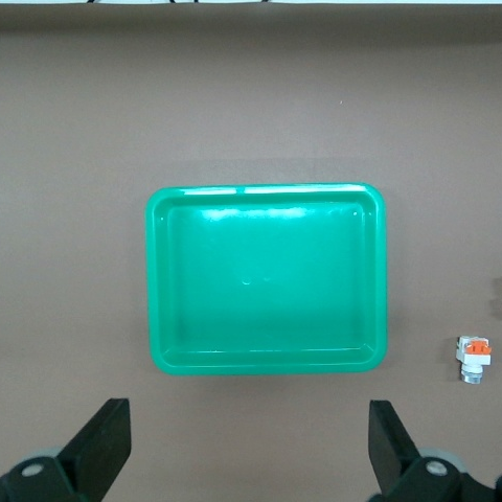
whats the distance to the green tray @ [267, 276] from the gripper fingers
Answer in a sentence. The distance from the fingertips to the green tray is 43 centimeters.
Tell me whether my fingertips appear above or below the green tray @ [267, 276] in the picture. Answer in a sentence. The fingertips appear below the green tray @ [267, 276] in the picture.
